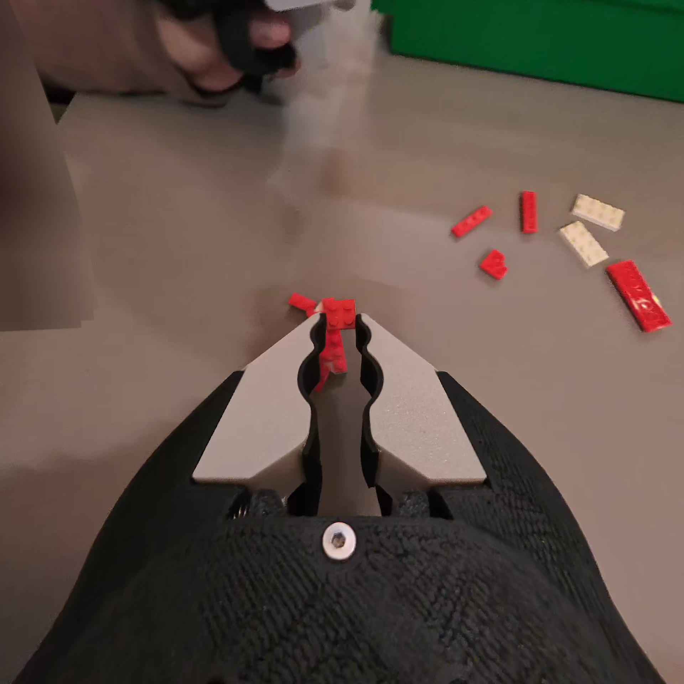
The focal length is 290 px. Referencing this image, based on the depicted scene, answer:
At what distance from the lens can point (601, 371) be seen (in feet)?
0.587

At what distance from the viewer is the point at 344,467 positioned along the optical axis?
0.164 meters

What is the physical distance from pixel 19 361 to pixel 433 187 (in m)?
0.296

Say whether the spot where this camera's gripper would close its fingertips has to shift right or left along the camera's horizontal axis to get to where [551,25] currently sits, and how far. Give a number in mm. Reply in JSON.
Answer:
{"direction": "right", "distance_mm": 149}

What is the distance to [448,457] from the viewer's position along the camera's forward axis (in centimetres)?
6.8

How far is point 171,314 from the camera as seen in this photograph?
185 mm

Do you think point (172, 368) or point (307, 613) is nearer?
point (307, 613)

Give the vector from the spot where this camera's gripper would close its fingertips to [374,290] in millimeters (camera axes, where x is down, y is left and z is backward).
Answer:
(-21, -22, -38)

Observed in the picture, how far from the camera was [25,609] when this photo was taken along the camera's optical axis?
145mm

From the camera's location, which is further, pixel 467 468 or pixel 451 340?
pixel 451 340

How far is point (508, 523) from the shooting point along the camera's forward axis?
56mm

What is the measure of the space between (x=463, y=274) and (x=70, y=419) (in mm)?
260

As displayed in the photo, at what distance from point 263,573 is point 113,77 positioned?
32.5 centimetres

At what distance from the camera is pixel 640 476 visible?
0.164 metres

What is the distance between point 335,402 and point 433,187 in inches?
6.73

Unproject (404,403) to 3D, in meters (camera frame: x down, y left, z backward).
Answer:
(0.018, -0.018, -0.083)

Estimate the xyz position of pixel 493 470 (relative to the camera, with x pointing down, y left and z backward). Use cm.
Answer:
(2.9, -3.5, -6.5)

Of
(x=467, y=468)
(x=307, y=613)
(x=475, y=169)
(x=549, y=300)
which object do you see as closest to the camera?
(x=307, y=613)

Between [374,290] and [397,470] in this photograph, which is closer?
[397,470]

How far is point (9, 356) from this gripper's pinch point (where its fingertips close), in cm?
20.8

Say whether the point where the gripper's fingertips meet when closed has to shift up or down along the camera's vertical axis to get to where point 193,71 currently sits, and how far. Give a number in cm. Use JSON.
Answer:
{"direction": "up", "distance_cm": 16.6}

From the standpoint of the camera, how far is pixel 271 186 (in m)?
0.211

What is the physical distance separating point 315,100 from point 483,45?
5.44 inches

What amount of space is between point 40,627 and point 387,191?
0.320 meters

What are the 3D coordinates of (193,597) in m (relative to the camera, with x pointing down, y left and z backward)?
(0.039, 0.023, -0.044)

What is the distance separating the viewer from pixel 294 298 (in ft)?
0.593

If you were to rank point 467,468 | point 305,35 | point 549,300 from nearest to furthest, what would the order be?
1. point 467,468
2. point 305,35
3. point 549,300
